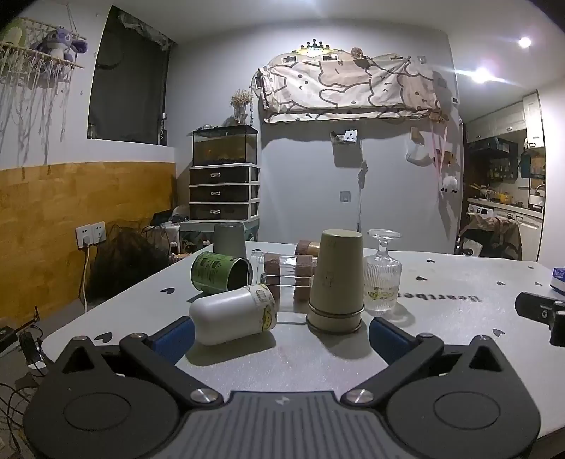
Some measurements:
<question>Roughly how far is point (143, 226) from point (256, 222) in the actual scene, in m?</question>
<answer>0.61 m.</answer>
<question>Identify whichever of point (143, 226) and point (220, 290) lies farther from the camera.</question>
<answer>Point (143, 226).</answer>
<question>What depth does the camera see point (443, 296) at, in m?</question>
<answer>0.44 m.</answer>
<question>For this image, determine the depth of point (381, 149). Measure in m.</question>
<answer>1.21 m.</answer>
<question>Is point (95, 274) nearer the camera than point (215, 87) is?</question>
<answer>Yes.</answer>
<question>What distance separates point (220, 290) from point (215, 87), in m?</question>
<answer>1.42 m.</answer>
